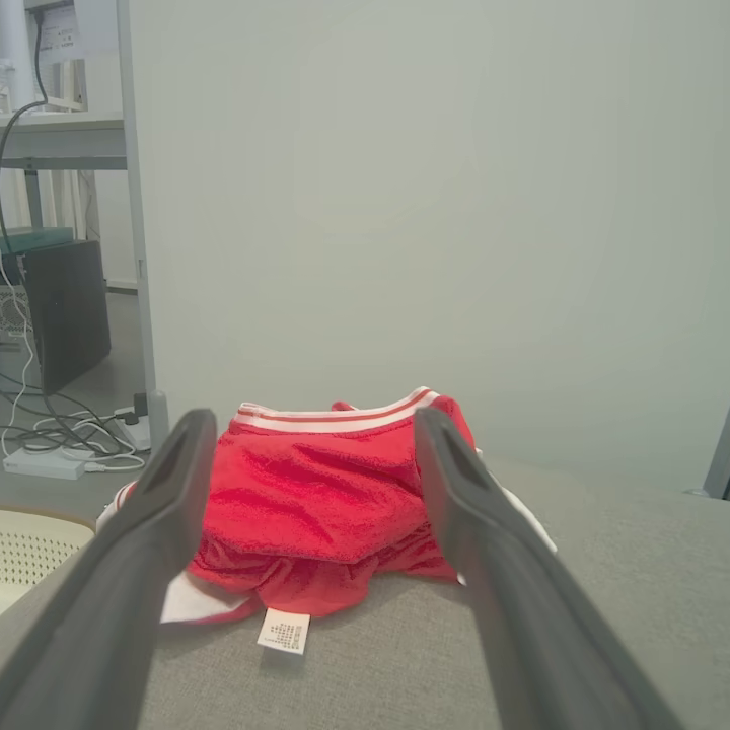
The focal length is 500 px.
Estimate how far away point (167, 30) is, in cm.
76.4
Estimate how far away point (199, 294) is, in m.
0.892
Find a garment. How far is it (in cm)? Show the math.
Location: (308, 491)
Edge pixels: (307, 411), (325, 614)
Span in the image = √((325 − 307)² + (614 − 411)²) = 204 px
Real span ≈ 13.3 cm
Depth = focal length × real span ÷ span in the image = 500 × 13.3 ÷ 204 = 32.6 cm
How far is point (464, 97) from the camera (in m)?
0.659
